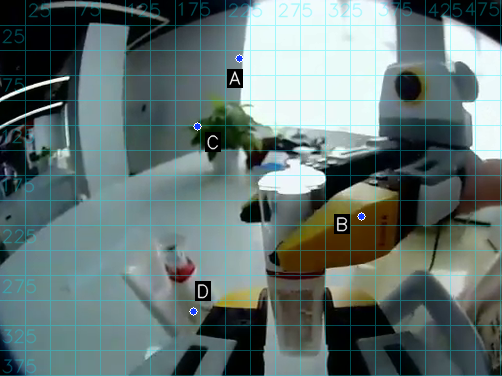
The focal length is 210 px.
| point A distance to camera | 2.11 metres |
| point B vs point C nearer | point B |
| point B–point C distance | 0.99 metres |
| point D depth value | 0.26 metres |
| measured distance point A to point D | 2.52 metres |
